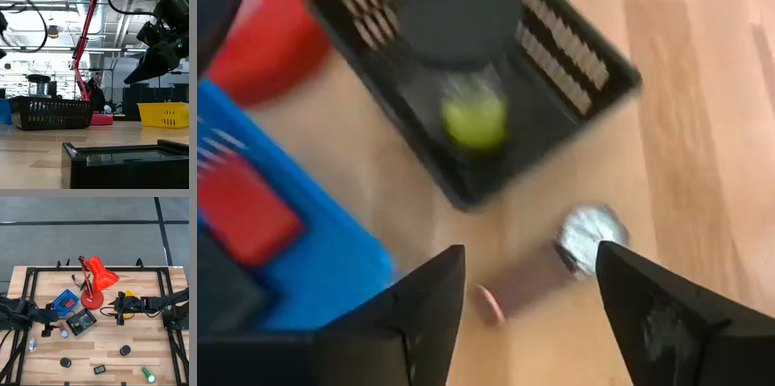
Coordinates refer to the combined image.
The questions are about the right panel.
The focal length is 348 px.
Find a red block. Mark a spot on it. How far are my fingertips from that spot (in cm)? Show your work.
Where the fingertips would meet: pixel (535, 257), depth ~ 11.0 cm
Red block: pixel (245, 209), depth ~ 19.0 cm
Ahead = object depth - fingertip depth = 19.0 - 11.0 = 8.0 cm
Right of the fingertips ~ -15.3 cm
Down from the fingertips ~ -1.2 cm
Straight-line distance = sqrt(ahead**2 + right**2 + down**2) = sqrt(8.0**2 + (-15.3)**2 + (-1.2)**2) = 17.3 cm
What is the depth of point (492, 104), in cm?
18.2
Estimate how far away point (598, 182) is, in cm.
21.4
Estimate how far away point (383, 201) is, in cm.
21.0
